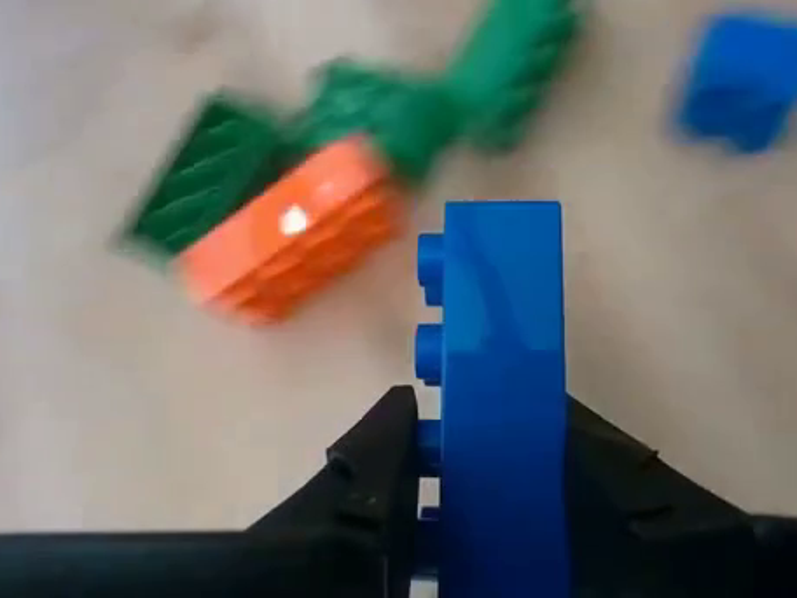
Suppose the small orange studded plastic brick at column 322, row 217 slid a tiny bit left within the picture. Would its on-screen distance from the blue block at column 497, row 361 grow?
yes
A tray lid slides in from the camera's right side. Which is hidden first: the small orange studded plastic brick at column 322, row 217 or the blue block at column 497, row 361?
the blue block
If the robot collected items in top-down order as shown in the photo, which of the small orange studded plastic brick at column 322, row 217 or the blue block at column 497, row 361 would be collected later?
the blue block
